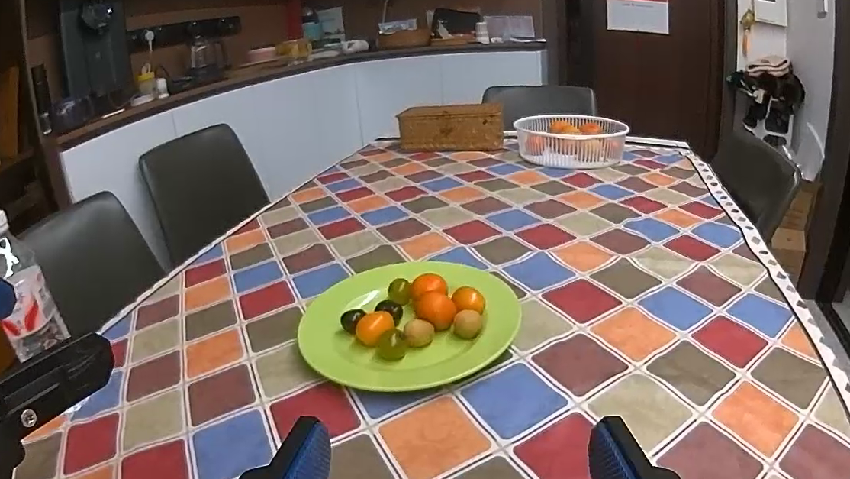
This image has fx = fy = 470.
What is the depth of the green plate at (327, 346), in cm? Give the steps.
Real span ≈ 21.9 cm
Edge pixels: (297, 331), (520, 321)
Span in the image = sqrt((520 - 297)^2 + (331 - 321)^2) = 223 px
Depth = focal length * real span / span in the image = 470 * 21.9 / 223 = 46.2 cm
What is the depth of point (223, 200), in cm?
119.7
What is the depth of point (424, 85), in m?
2.045
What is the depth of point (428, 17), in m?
2.110
